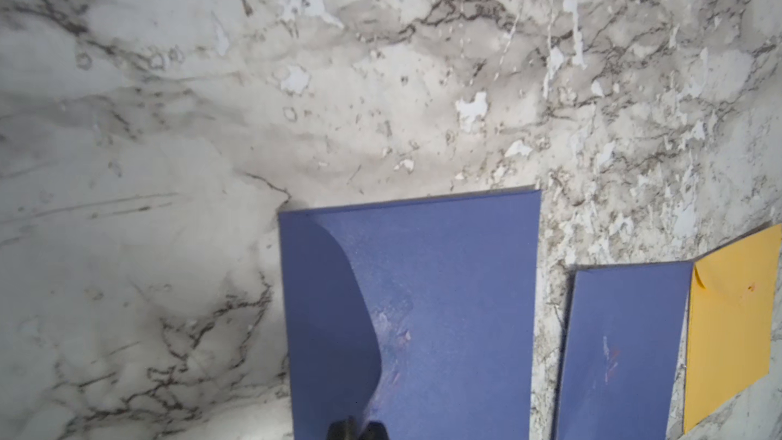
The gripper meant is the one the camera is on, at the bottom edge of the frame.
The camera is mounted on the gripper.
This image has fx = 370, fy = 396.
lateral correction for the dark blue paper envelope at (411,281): Right by 2.2 cm
